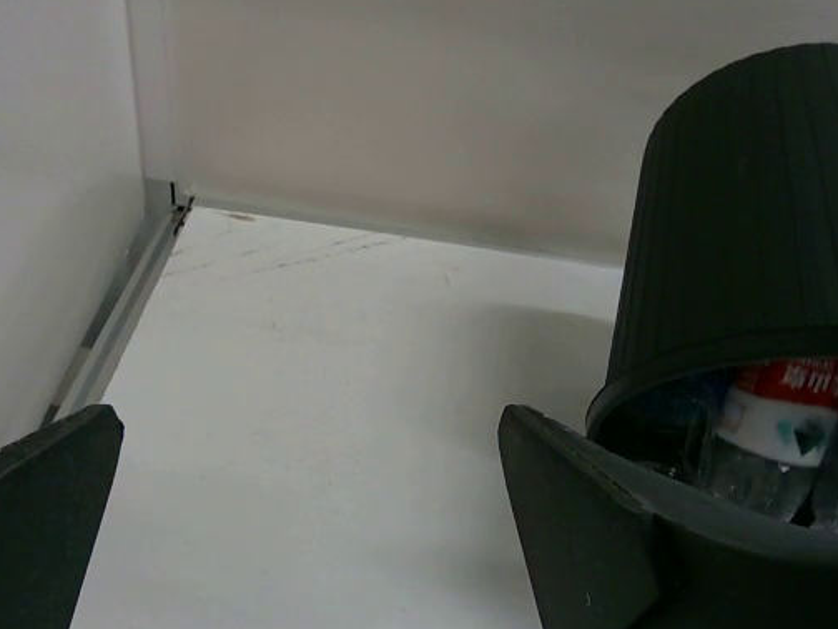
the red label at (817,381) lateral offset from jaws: 27 cm to the right
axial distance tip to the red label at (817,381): 13 cm
